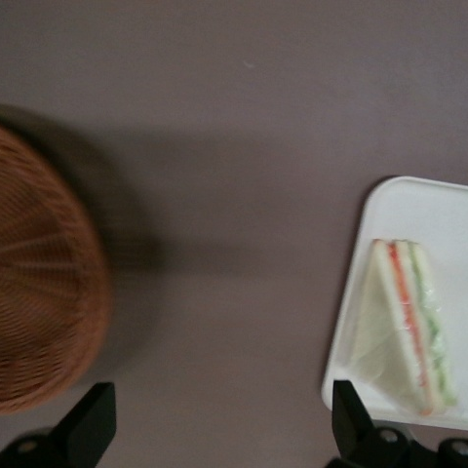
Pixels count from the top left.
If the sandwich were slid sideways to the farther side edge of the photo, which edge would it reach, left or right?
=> Left
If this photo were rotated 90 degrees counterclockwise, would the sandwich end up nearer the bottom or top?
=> Top
